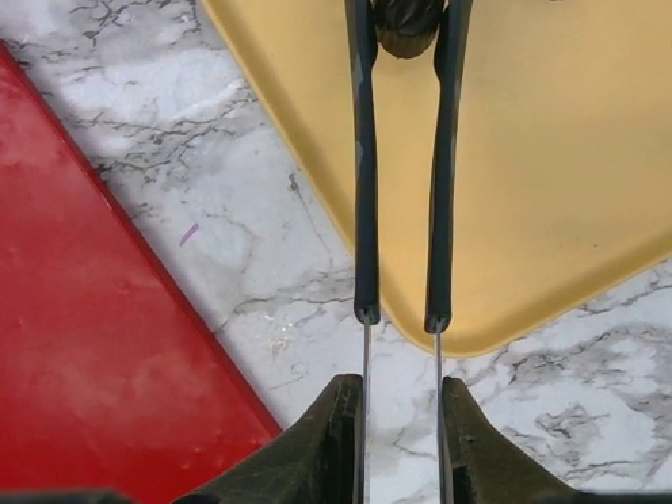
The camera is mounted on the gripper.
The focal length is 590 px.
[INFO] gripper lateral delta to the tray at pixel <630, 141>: Right by 93 millimeters
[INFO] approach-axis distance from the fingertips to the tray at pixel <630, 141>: 135 millimeters
